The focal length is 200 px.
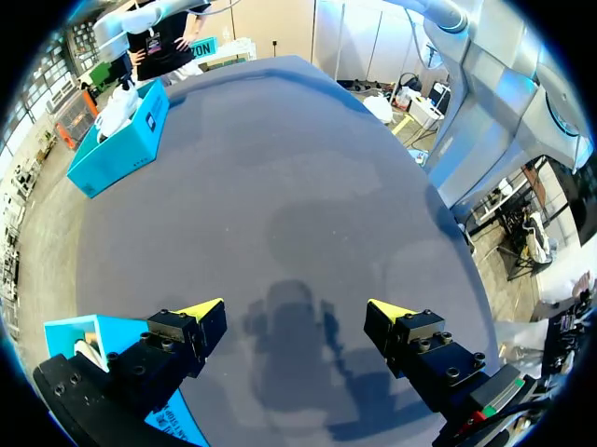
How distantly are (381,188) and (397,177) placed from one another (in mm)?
62

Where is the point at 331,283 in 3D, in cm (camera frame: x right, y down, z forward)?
(5.4, 8.6, 29.4)

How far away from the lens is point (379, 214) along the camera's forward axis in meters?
0.347

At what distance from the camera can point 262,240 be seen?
321mm

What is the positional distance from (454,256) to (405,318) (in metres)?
0.370

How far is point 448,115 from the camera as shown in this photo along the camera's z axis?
511 mm

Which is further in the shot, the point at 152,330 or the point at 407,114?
the point at 407,114

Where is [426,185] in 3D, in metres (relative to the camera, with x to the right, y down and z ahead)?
(0.305, -0.100, 0.384)

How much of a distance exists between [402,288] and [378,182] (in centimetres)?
21.9

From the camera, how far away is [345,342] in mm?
254

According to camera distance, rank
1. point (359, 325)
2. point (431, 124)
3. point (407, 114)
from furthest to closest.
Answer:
point (407, 114) > point (431, 124) > point (359, 325)

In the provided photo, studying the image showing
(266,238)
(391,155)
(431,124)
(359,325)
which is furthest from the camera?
(431,124)

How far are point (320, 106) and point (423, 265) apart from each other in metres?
0.499

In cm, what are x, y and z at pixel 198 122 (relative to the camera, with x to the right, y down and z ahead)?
(-29.3, -31.4, 47.2)

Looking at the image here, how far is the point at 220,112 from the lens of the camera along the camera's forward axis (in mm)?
491

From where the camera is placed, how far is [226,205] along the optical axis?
1.146 feet

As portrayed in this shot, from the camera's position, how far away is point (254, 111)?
48.5cm

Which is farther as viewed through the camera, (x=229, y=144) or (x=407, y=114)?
(x=407, y=114)

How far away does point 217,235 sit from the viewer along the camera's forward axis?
32.4cm

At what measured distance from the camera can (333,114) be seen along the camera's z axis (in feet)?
1.587

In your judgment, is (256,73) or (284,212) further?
(256,73)

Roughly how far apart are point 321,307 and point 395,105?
2579 mm

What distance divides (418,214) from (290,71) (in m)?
0.753
